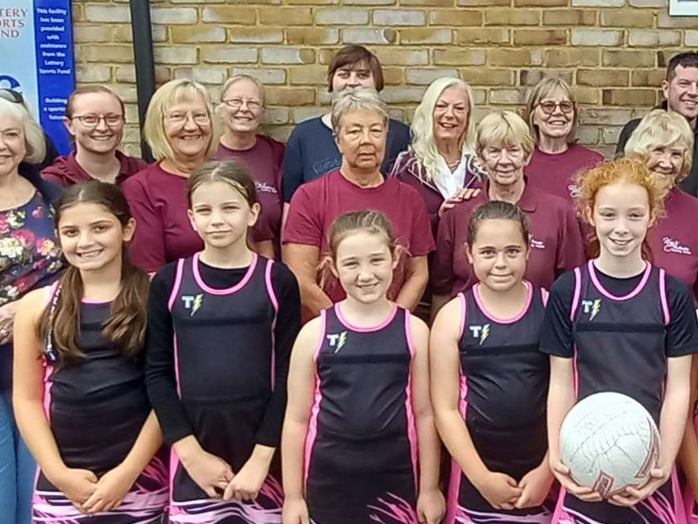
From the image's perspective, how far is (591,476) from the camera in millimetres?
2281

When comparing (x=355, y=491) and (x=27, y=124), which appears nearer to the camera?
(x=355, y=491)

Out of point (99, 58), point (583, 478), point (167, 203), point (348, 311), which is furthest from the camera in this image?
point (99, 58)

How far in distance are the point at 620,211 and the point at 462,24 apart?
6.69 feet

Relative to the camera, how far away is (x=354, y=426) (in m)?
2.64

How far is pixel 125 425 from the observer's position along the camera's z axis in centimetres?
290

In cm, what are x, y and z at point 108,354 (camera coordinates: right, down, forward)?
(-74, 29, 287)

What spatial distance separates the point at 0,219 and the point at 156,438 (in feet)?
3.14

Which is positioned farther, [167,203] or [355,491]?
[167,203]

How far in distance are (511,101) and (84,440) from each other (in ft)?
8.27

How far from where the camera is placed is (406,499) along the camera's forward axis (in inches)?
106

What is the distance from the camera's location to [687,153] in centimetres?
308

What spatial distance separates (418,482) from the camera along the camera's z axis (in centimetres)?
272

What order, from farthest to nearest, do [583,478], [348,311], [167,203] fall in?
[167,203]
[348,311]
[583,478]

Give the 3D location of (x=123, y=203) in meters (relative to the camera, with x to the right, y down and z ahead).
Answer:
(-0.72, -0.20, 2.97)

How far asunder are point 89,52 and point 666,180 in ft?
9.79

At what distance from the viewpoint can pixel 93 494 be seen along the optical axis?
288 cm

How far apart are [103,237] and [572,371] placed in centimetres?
155

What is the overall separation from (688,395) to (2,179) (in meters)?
2.45

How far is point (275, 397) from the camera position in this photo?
279cm

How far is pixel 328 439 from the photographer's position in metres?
2.67

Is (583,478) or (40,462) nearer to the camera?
(583,478)

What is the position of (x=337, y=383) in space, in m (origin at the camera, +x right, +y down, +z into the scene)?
(-0.02, 0.37, 2.66)
